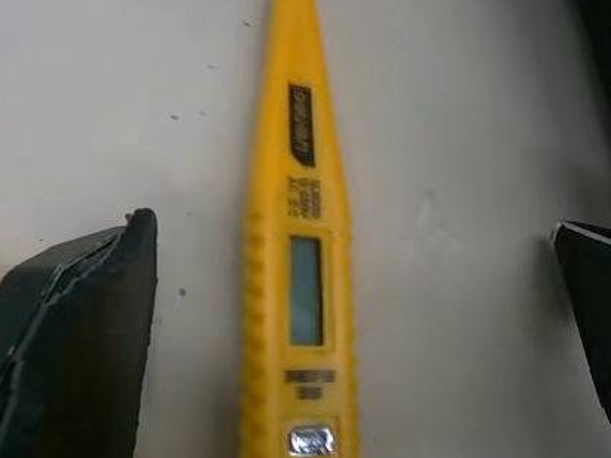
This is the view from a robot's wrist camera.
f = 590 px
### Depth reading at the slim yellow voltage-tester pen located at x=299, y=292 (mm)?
91

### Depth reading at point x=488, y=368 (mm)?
98

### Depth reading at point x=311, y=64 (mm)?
103

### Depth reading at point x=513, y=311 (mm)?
101

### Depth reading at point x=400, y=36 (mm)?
110

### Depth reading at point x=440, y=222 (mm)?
104

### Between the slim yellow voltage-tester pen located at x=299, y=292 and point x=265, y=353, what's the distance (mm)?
10

